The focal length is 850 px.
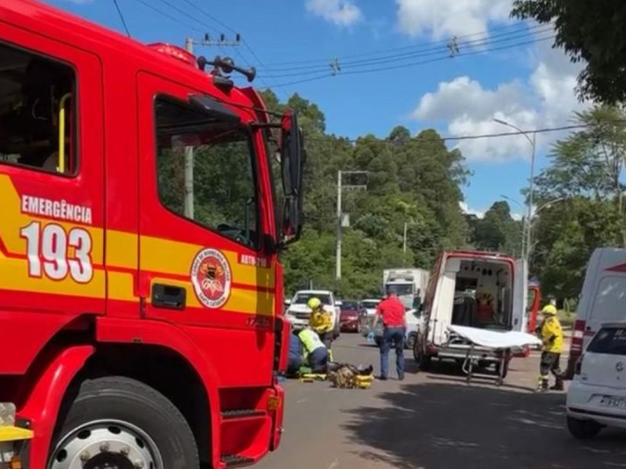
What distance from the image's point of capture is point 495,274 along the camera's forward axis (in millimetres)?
20973

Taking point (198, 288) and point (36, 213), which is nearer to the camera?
point (36, 213)

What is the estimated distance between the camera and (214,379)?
522 centimetres

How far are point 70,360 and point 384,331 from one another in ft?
42.2

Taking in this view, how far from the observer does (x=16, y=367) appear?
13.9ft

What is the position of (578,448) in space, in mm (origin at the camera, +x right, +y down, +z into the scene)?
(3165, 2555, 10173)

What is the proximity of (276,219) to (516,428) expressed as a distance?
22.9 feet

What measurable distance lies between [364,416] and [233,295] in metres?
6.92

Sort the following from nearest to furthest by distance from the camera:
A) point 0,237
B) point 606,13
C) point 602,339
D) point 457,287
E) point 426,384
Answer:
point 0,237, point 606,13, point 602,339, point 426,384, point 457,287

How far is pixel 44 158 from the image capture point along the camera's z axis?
4600mm

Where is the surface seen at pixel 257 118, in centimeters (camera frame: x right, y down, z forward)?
(-38, -79, 580)

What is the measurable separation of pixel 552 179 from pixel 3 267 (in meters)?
57.6

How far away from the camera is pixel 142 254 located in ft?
16.0

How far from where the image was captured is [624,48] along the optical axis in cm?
797

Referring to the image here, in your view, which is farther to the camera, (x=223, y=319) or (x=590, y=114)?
(x=590, y=114)

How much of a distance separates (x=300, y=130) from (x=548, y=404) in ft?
35.2

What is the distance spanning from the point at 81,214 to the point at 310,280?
51.2m

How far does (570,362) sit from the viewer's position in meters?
14.0

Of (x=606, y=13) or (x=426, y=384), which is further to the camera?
(x=426, y=384)

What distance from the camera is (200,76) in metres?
5.58

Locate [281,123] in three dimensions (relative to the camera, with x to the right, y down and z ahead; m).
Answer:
(-0.21, -0.72, 5.54)

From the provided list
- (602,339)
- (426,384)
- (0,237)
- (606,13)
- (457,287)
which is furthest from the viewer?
(457,287)

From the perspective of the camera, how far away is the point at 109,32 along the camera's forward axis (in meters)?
5.00
